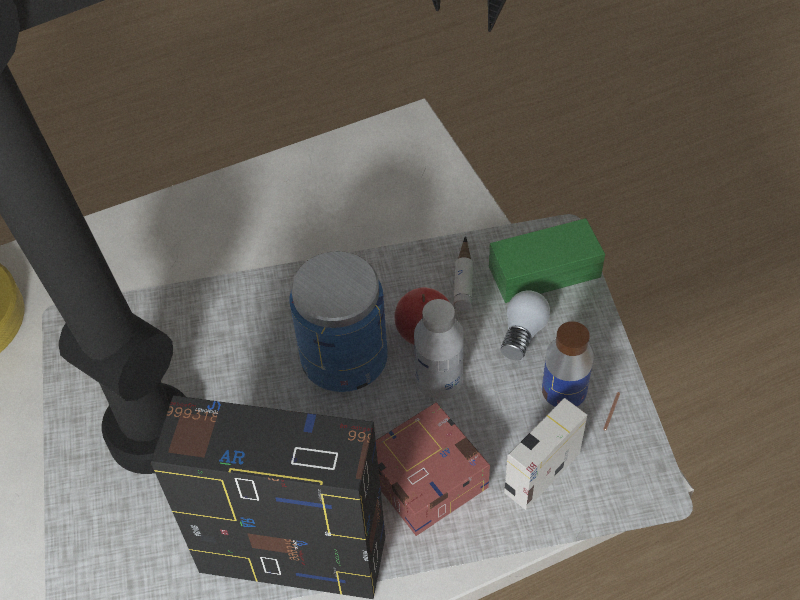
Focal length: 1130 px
Question: how far away is the jar at (339, 321) from the camera in this shot
Use m. Just the number.
Answer: 1.039

Question: how far away is the bottle at (567, 367) from the camera in this shot
Use m. Just the number.
Answer: 1.047

Question: how far away is the block at (546, 259) from the camera in this shot
Use m. Just the number.
Answer: 1.178

